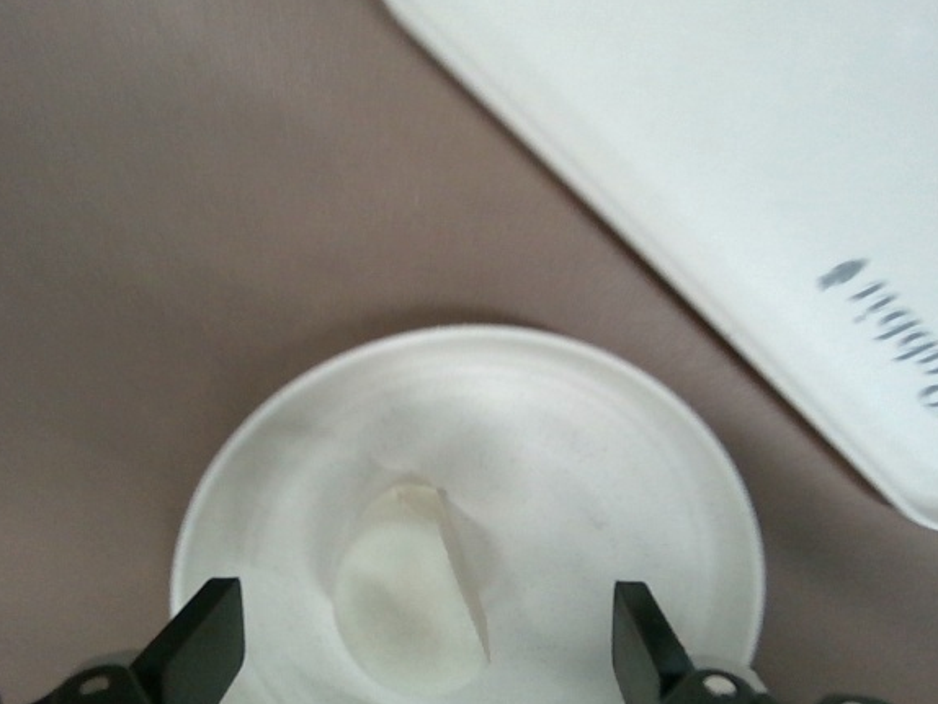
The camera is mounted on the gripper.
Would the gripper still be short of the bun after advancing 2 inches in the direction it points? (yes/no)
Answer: No.
